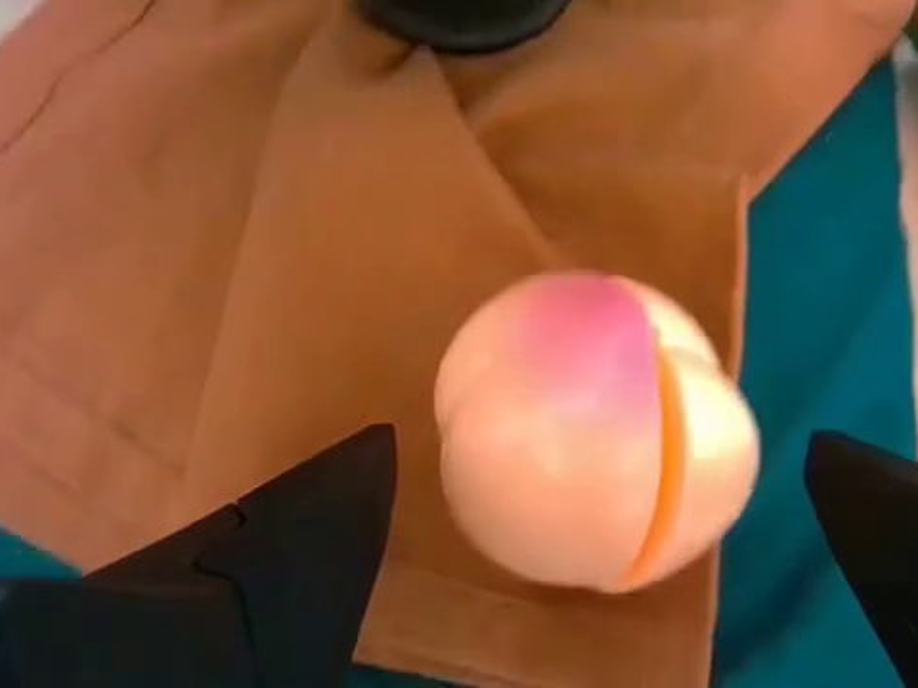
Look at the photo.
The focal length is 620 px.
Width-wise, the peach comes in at 49 mm.
